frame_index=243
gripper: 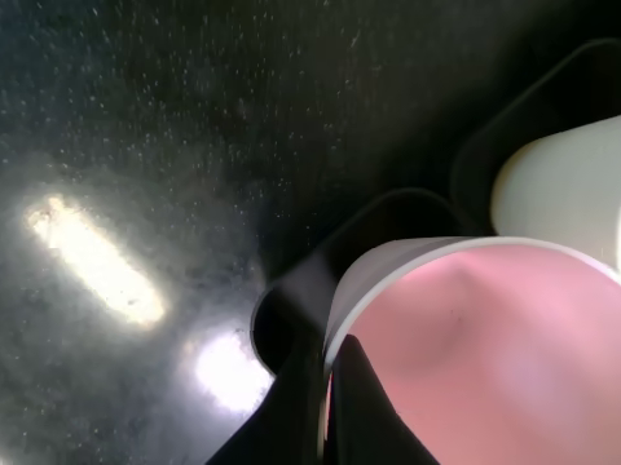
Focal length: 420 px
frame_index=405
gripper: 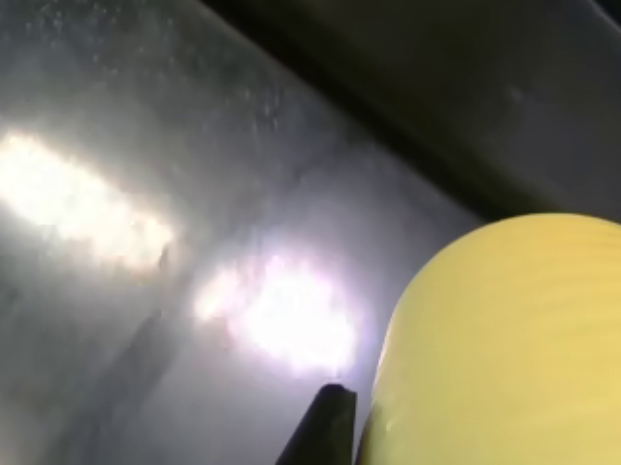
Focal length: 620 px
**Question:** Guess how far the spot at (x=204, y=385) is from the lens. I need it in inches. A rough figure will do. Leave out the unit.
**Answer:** 9

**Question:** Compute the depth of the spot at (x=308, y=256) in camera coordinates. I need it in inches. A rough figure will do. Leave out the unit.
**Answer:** 9

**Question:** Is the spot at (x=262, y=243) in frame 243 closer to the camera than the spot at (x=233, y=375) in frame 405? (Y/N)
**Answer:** Y

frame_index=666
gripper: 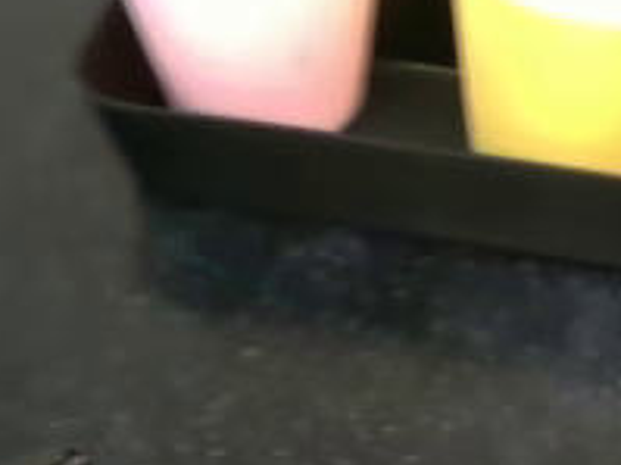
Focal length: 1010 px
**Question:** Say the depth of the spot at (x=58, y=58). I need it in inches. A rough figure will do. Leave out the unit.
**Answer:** 14

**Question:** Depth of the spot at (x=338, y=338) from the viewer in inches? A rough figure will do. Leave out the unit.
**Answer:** 11

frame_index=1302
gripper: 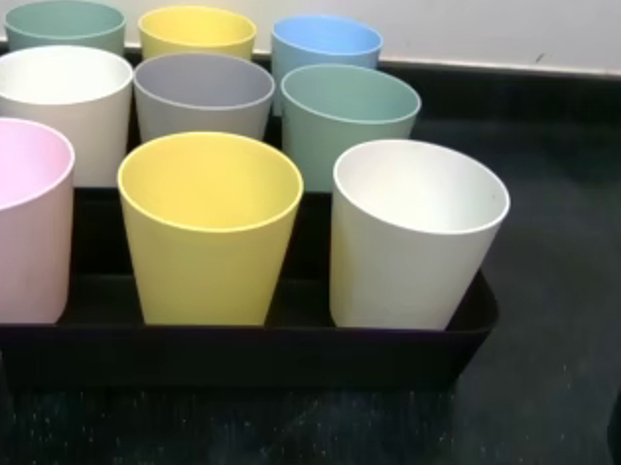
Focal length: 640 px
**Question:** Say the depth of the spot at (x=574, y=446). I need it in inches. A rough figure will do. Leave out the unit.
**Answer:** 11

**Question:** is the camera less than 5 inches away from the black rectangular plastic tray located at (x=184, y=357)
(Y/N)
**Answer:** N

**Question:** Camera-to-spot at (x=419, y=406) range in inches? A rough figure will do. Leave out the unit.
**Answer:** 12

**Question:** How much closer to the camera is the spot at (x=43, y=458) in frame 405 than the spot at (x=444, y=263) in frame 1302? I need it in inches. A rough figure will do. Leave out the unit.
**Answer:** 2

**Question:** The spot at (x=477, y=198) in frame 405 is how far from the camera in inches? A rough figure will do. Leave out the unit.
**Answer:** 9

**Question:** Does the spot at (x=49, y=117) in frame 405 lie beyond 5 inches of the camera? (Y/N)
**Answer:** Y

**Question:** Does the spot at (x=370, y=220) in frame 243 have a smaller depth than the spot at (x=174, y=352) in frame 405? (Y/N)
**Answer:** Y

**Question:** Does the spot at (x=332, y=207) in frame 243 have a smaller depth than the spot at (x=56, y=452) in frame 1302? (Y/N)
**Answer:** Y

